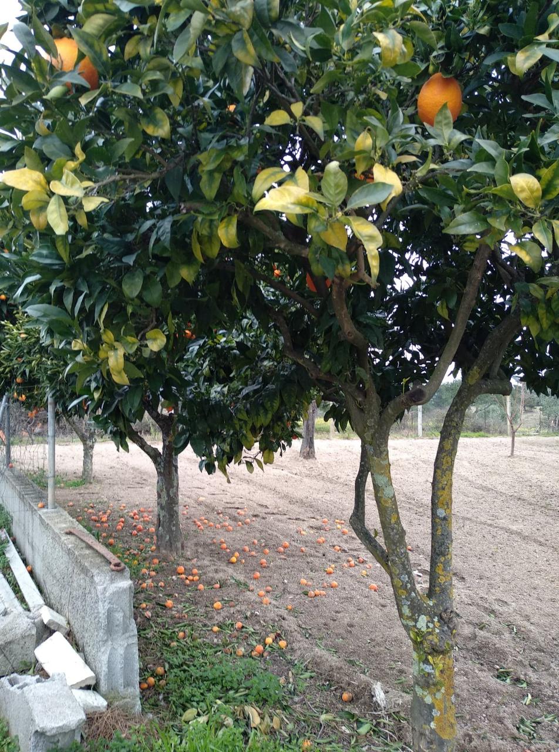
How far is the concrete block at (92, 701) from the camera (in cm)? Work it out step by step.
Endpoints: (72, 689), (107, 709)
True size ≈ 19.8 cm
Size in pixels = sqrt((107 - 72)^2 + (709 - 689)^2) = 40 px
Focal length ≈ 550 px
Distance = focal length * true size / size in pixels = 550 * 19.8 / 40 = 272.2 cm
